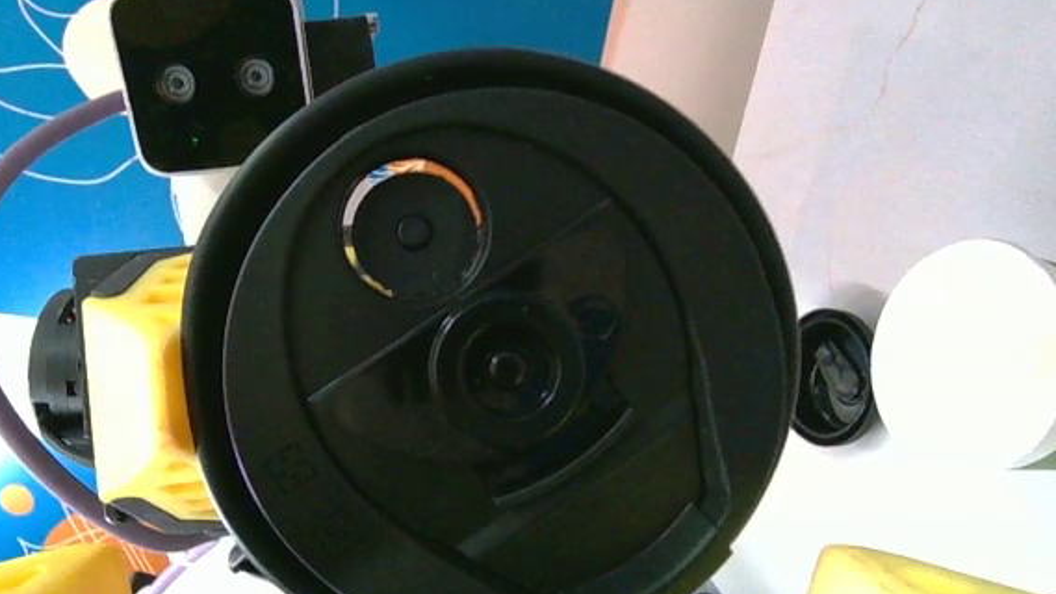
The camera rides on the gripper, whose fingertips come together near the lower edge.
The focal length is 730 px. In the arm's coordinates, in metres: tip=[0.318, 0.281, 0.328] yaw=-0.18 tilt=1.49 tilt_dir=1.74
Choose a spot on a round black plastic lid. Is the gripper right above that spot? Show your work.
Round black plastic lid: at (490, 357)
Spot straight below the gripper: (472, 580)
Gap right in the picture: about 0.017 m
Gap up in the picture: about 0.022 m
Picture right, in the arm's axes = (cos(yaw), sin(yaw)) = (cos(-0.18), sin(-0.18)) = (0.984, -0.179)
Picture up, in the arm's axes = (-sin(yaw), cos(yaw)) = (0.179, 0.984)
Move = gap right * picture right + gap up * picture up = 0.017 * (0.984, -0.179) + 0.022 * (0.179, 0.984) = (0.021, 0.019) m
Target = tip + move = (0.318, 0.281) + (0.021, 0.019) = (0.339, 0.300) m
Distance to move = sqrt(0.021^2 + 0.019^2) = 0.028 m
Lined up (within 0.02 m)? 0.028 >= 0.02, so no
